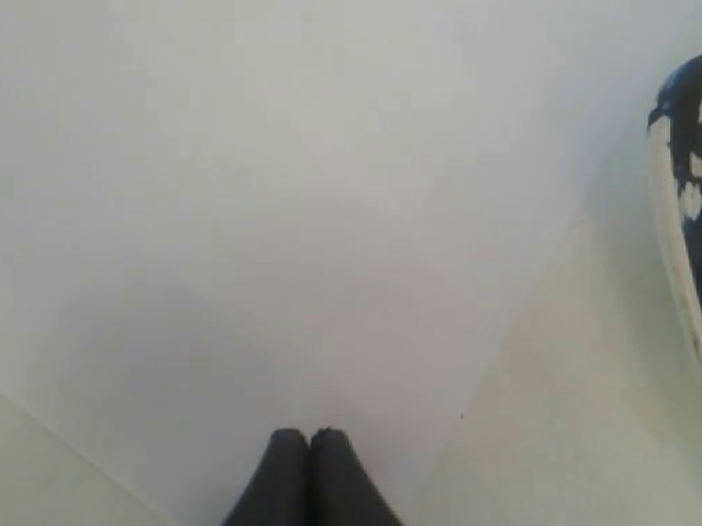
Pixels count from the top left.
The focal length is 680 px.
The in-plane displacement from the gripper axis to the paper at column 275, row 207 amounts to 1 centimetre left and 4 centimetres up.
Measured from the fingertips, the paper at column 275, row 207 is 6 centimetres away.
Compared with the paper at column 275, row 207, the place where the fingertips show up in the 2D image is lower.
